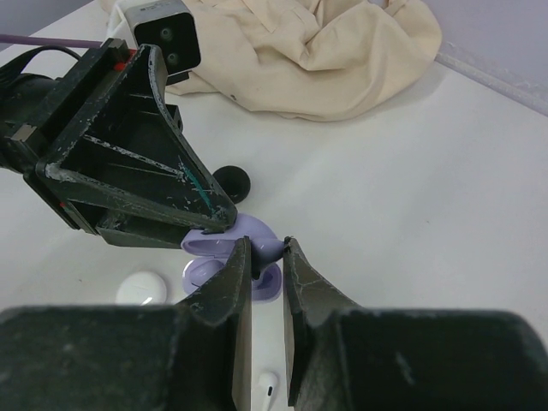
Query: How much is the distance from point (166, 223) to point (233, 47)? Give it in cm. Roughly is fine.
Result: Looks like 36 centimetres.
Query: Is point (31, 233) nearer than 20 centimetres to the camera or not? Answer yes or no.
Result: no
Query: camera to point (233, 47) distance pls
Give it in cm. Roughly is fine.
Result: That's 45 centimetres.
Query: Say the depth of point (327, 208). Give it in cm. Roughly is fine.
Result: I'd say 39 centimetres.
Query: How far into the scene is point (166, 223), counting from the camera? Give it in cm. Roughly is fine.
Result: Somewhere near 17 centimetres.
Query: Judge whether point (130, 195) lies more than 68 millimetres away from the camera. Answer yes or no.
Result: yes
